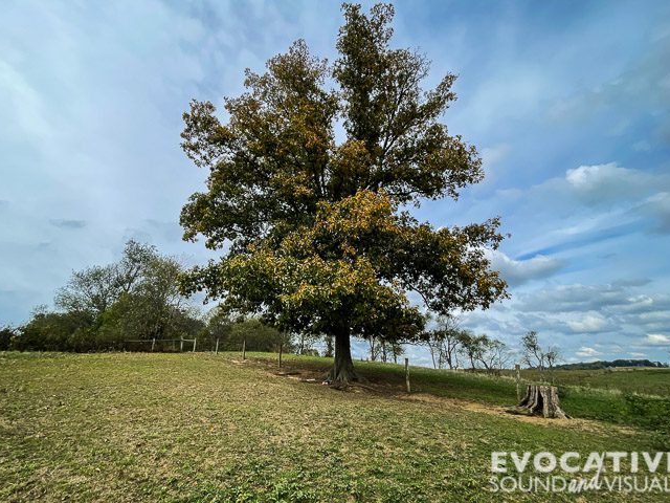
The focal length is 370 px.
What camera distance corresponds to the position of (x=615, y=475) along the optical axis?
7253 millimetres

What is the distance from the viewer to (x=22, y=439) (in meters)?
6.69

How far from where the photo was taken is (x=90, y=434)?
7.19 m

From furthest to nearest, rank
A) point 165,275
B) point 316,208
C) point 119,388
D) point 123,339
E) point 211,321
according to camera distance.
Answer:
point 211,321, point 165,275, point 123,339, point 316,208, point 119,388

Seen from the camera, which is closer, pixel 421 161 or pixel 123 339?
pixel 421 161

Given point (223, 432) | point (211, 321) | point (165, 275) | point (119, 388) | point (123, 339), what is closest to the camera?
point (223, 432)

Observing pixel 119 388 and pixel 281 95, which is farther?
pixel 281 95

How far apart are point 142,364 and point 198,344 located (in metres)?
19.6

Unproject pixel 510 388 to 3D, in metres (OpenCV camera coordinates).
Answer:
(10.00, 7.80, 21.46)

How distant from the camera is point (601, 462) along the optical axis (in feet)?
25.9

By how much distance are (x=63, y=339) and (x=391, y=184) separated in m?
23.9

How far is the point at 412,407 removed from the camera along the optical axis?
40.9ft

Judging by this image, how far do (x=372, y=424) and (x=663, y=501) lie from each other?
17.5 ft

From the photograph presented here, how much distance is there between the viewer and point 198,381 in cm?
1378

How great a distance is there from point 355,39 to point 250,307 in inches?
568

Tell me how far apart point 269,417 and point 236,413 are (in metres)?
0.90

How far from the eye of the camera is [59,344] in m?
24.0

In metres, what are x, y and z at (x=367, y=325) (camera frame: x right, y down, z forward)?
(1.51, 3.41, 17.14)

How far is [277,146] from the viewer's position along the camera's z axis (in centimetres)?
1737

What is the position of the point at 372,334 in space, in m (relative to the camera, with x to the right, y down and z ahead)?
(1.90, 4.29, 19.16)

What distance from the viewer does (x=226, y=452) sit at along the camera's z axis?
6.69 metres

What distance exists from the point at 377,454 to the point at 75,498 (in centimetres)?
491

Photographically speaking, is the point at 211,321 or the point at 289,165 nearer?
the point at 289,165
